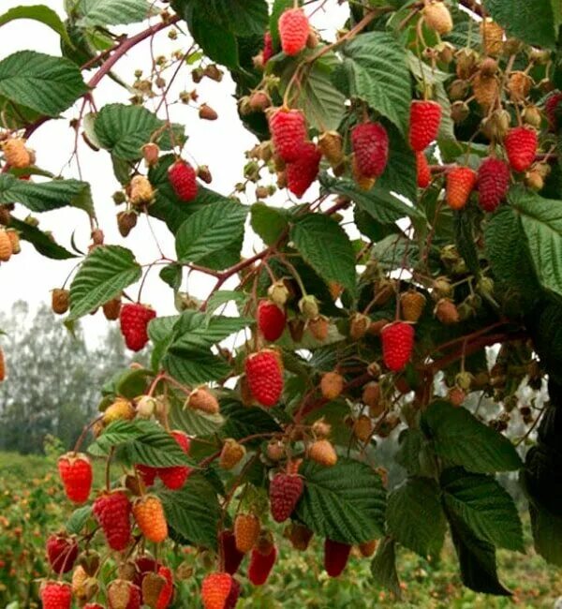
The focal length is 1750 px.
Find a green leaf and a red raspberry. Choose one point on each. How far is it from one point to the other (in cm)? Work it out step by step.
Green leaf: at (379, 75), depth ≈ 92.3 cm
Red raspberry: at (114, 518), depth ≈ 95.0 cm
Offset across the image ≈ 27.6 cm
Depth offset = 95.0 - 92.3 = 2.7 cm
Total distance = √(offset across the image² + depth offset²) = √(27.6² + 2.7²) = 27.7 cm
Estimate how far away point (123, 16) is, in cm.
113.7
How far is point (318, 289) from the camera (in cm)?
109.8
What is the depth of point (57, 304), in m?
1.120
